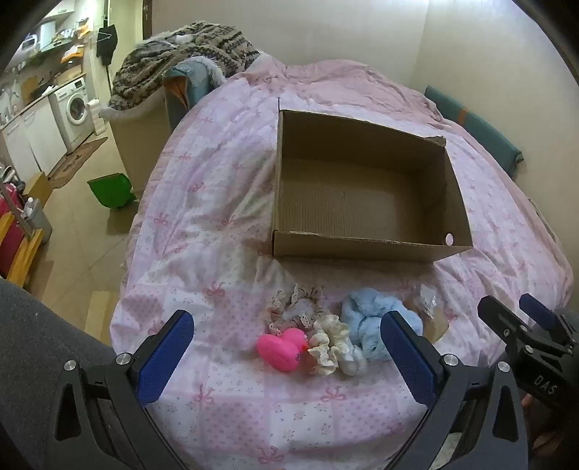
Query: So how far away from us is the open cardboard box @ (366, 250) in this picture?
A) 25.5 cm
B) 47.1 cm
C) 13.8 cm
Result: A) 25.5 cm
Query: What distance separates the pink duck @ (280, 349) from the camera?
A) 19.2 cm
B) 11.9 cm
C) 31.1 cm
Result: A) 19.2 cm
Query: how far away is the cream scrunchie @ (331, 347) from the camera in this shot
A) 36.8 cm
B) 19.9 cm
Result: B) 19.9 cm
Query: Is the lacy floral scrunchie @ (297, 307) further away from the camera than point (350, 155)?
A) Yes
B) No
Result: B) No
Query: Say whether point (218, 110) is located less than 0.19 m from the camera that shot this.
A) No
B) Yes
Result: A) No
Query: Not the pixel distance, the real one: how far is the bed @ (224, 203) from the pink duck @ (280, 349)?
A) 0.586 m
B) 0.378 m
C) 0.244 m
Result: C) 0.244 m
